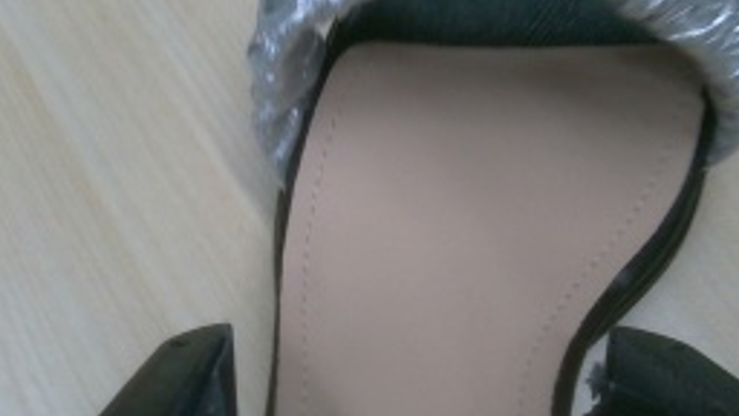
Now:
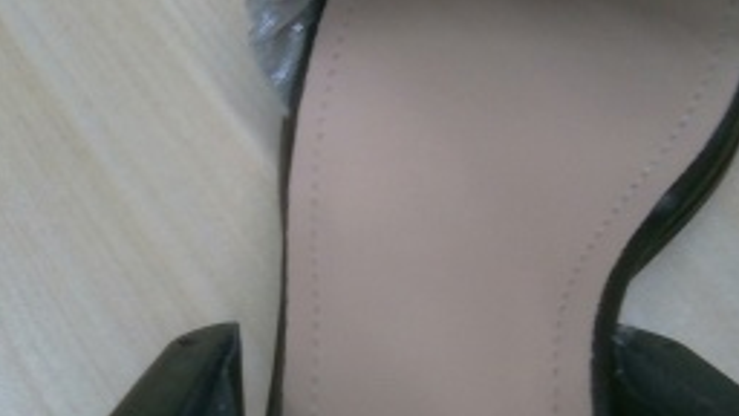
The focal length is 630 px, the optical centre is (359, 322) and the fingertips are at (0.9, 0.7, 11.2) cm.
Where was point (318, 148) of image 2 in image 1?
[311, 220]
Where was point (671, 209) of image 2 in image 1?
[626, 284]
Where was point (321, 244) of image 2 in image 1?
[311, 303]
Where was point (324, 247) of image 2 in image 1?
[314, 305]
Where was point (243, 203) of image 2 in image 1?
[238, 260]
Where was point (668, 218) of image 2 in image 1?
[624, 292]
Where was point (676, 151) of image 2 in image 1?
[631, 233]
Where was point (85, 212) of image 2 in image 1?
[92, 258]
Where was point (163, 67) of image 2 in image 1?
[174, 132]
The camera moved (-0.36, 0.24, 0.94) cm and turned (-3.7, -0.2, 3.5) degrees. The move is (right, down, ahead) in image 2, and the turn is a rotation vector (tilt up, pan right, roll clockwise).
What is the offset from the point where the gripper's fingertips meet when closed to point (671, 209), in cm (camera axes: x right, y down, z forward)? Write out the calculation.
Same point in image 1: (626, 284)
Lens distortion: small
With the camera's turn undone = (626, 284) rotated by (3.7, 0.2, -3.5) degrees = (626, 226)
Disparity in x = 626 - 671 = -45 px
Pixels from centre = 626 - 359 = 267 px
Depth = (focal length * move right - pixels from centre * move ahead) / disparity = (630 * (-0.36) - 267 * 0.94) / (-45) = (-226.8 - 250.98) / (-45) = -477.78 / (-45) = 10.6 cm
Right of the camera = (x - centre x) * depth / focal length = (671 - 359) * 10.6 / 630 = 5.2 cm
Down from the camera = (y - centre y) * depth / focal length = (209 - 322) * 10.6 / 630 = -1.9 cm
From the fingertips = (right, down, depth) - fingertips = (5.2, -1.9, 10.6) - (0.9, 0.7, 11.2) = (4.3, -2.6, -0.6) cm
Between the fingers? no
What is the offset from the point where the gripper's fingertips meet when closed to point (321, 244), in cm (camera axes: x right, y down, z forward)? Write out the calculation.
Same point in image 1: (311, 303)
Lens distortion: small
With the camera's turn undone = (311, 303) rotated by (3.7, 0.2, -3.5) degrees = (311, 265)
Disparity in y = 265 - 244 = 21 px
Pixels from centre = 265 - 322 = -57 px
Depth = (focal length * move down - pixels from centre * move ahead) / disparity = (630 * 0.24 - (-57) * 0.94) / 21 = (151.2 - (-53.58)) / 21 = 204.78 / 21 = 9.8 cm
Right of the camera = (x - centre x) * depth / focal length = (321 - 359) * 9.8 / 630 = -0.6 cm
Down from the camera = (y - centre y) * depth / focal length = (244 - 322) * 9.8 / 630 = -1.2 cm
From the fingertips = (right, down, depth) - fingertips = (-0.6, -1.2, 9.8) - (0.9, 0.7, 11.2) = (-1.5, -1.9, -1.4) cm
Between the fingers? no
